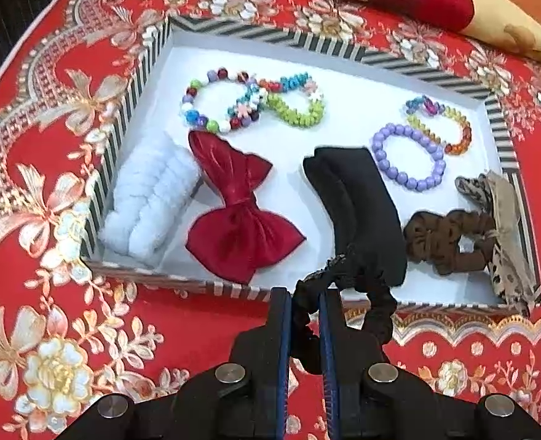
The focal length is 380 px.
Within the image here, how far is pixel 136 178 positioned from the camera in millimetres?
221

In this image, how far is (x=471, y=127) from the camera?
0.344 m

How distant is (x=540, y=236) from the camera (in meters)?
0.307

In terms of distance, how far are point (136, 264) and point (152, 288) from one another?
0.066ft

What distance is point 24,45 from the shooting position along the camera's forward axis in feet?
1.007

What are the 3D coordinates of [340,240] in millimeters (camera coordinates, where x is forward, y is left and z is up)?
(253, -47, -14)

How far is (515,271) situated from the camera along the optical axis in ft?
0.756

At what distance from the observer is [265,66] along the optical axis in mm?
328

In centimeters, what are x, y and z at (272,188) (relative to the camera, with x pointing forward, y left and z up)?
(27.8, -0.1, 2.3)

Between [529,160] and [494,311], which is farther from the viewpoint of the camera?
[529,160]

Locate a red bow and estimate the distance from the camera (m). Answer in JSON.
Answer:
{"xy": [240, 215], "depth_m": 0.243}

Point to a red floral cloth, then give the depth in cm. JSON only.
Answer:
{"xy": [18, 301], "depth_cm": 21.8}

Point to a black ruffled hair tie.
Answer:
(381, 308)

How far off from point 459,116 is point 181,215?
0.930 ft

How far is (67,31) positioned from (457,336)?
0.459 m

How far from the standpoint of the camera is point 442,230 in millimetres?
259

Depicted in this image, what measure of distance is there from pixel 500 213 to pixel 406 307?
120 millimetres

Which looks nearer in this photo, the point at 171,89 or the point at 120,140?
the point at 120,140

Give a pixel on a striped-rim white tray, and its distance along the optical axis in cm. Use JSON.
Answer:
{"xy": [332, 46], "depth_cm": 31.5}

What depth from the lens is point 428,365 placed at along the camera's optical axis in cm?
24.2

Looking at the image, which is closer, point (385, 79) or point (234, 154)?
point (234, 154)
